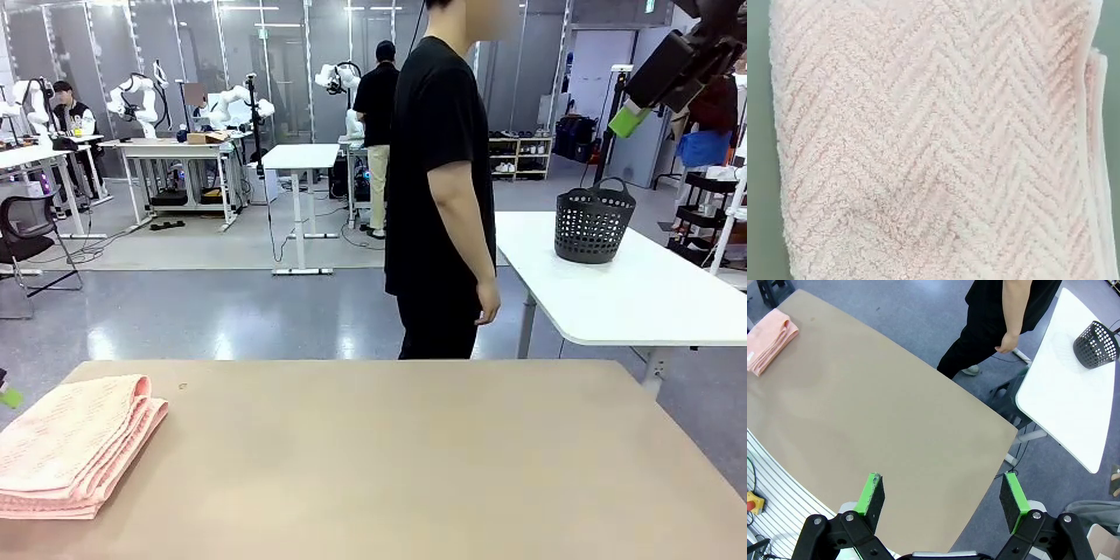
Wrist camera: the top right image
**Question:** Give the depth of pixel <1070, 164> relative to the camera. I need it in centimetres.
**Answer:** approx. 24.8 centimetres

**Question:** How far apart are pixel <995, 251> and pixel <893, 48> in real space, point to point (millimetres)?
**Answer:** approx. 120 millimetres

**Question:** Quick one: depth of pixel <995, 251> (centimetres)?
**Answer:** approx. 22.8 centimetres

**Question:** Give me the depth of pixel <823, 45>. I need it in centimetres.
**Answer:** approx. 20.9 centimetres

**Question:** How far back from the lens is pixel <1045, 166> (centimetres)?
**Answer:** approx. 24.2 centimetres

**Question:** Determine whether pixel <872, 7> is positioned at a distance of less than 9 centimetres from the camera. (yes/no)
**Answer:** no

